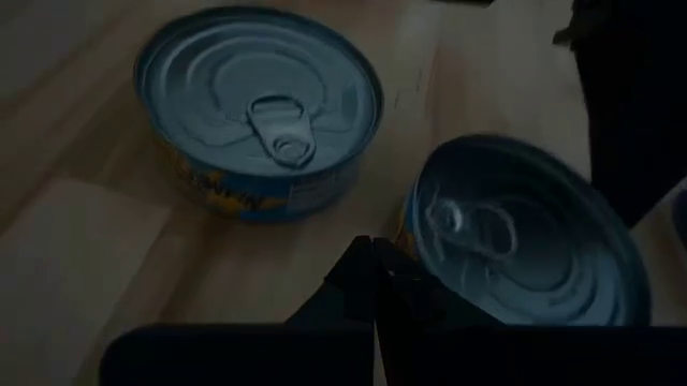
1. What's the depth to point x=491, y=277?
0.110 m
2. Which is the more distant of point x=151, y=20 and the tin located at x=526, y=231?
point x=151, y=20
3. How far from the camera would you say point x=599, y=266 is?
0.118 m
